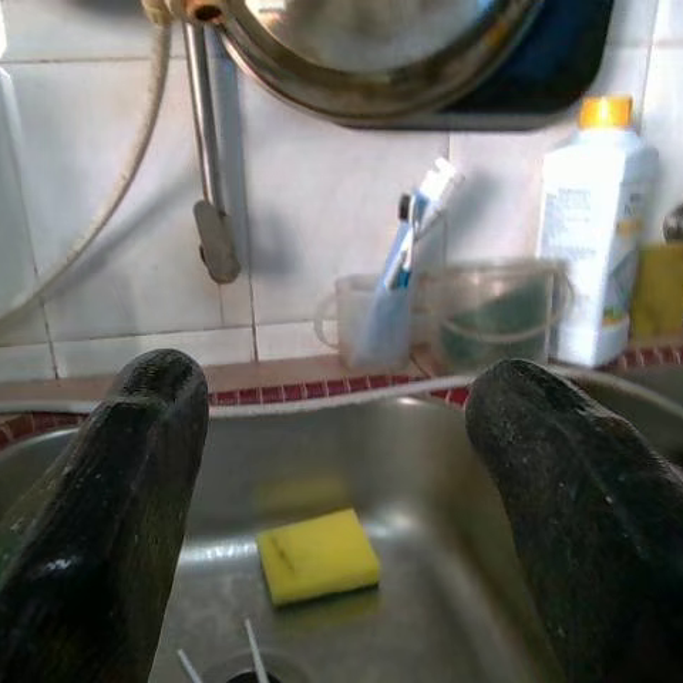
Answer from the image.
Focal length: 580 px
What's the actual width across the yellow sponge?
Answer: Around 0.095 m, I'd say.
